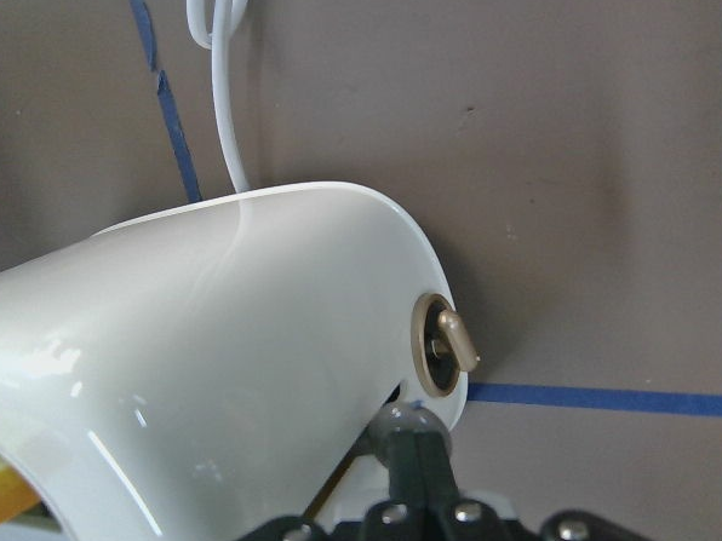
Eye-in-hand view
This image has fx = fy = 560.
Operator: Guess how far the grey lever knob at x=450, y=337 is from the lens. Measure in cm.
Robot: 20.5 cm
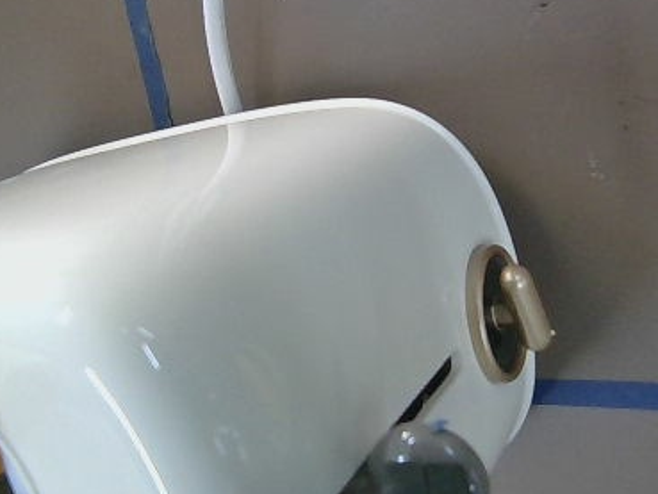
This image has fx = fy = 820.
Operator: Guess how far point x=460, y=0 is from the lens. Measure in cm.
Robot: 25.2 cm
